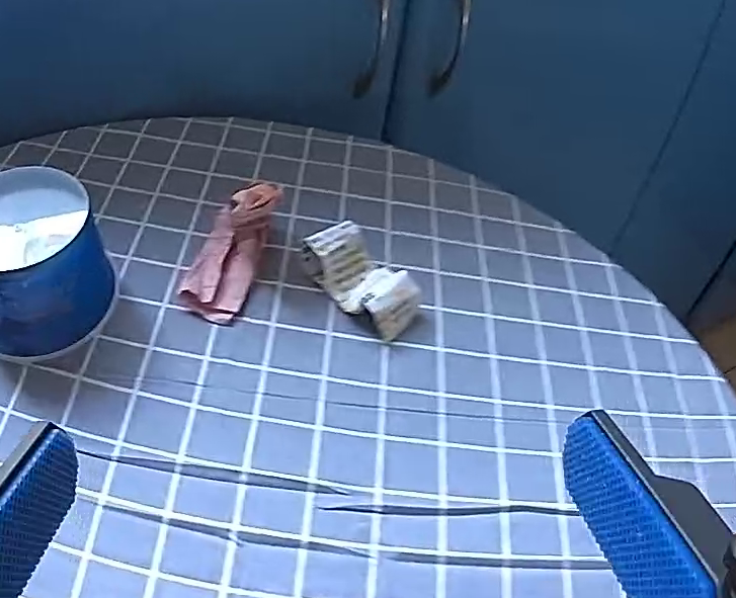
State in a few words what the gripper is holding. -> nothing, it's empty
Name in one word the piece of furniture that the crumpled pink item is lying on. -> table
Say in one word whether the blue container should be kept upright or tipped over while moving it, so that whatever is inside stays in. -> upright
So which is further, the pink wrapper at (234,253) or the tub at (31,268)? -> the pink wrapper
